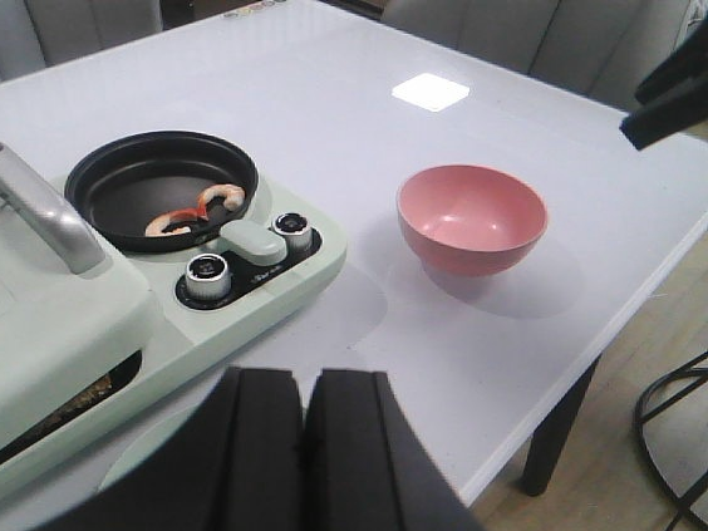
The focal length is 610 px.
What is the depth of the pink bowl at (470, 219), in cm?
55.2
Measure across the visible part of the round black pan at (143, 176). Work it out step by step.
True size ≈ 16.3 cm
Opposite edges: (64, 191), (254, 191)
Apparent size = 254 − 64 = 190 px
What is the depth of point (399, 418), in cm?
9.9
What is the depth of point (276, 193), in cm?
57.0
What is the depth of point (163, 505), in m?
0.073
